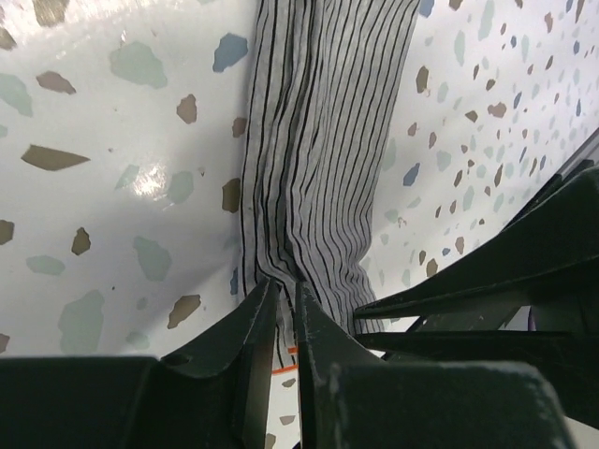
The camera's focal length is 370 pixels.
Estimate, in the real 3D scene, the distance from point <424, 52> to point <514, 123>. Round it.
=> ~15cm
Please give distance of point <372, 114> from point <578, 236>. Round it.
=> ~13cm
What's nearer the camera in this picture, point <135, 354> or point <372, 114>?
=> Point <135, 354>
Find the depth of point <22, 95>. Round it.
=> ~11cm
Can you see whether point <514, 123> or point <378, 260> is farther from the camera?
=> Point <514, 123>
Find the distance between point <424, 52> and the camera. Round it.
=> ~22cm
